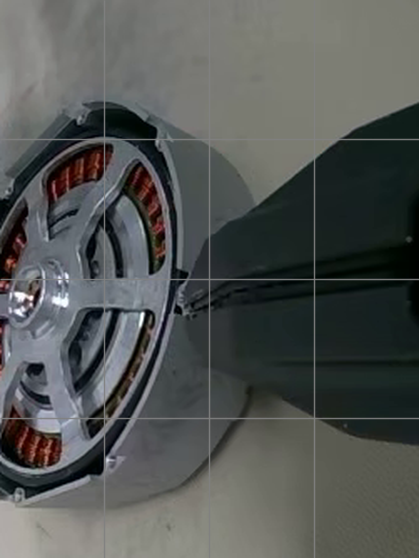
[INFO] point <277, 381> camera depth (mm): 74
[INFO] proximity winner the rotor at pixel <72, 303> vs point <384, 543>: point <384, 543>
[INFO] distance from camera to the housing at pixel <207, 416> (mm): 122
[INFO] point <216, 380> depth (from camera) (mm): 118
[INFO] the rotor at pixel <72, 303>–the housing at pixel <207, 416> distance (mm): 36
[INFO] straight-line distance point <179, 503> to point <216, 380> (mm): 35
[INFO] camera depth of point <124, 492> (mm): 126
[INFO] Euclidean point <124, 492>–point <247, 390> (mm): 32
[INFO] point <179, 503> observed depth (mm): 135
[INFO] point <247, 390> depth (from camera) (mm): 128
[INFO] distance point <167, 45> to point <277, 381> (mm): 129
